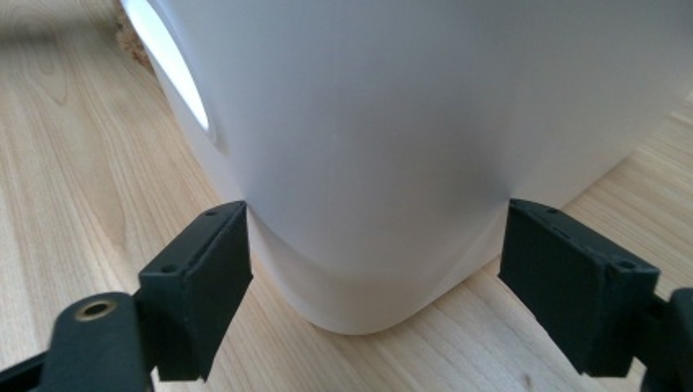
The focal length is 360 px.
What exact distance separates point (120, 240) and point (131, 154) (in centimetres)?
6.3

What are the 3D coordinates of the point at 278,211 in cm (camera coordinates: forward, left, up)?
(8.8, 1.7, -0.4)

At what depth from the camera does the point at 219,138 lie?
87 millimetres

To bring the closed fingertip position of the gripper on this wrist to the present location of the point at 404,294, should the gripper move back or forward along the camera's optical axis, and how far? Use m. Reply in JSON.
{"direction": "forward", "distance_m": 0.019}

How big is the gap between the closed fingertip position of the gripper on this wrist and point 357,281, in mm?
24

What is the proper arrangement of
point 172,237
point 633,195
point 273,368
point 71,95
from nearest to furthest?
point 273,368 < point 172,237 < point 633,195 < point 71,95

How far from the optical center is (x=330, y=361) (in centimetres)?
13.9

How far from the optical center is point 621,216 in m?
0.190

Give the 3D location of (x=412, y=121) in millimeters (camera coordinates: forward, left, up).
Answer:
(70, -13, 15)

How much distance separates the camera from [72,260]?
6.42 inches

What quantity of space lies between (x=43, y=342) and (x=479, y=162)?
175 millimetres

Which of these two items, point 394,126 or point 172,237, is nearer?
point 394,126

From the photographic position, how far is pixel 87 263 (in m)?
0.162

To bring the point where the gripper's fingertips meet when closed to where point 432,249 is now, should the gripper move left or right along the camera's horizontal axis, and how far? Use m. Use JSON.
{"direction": "right", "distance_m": 0.020}

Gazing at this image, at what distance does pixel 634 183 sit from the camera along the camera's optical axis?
205 millimetres

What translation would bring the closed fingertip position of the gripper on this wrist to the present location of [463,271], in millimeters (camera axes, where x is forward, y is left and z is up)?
(39, -41, -26)

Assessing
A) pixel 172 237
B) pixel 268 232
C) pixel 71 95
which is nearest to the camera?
pixel 268 232

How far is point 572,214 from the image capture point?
0.189 m

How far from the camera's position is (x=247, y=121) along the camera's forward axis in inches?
3.52

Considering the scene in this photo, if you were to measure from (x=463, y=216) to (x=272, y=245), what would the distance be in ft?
0.177

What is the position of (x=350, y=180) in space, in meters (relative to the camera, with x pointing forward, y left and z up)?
(0.090, -0.001, 0.004)

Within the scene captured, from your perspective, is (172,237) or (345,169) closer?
(345,169)

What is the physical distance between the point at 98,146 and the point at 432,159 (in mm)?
213

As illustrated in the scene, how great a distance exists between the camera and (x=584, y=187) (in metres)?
0.194

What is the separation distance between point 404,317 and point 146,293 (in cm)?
10.8

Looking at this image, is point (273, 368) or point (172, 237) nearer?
point (273, 368)

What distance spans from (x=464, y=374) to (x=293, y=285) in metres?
0.078
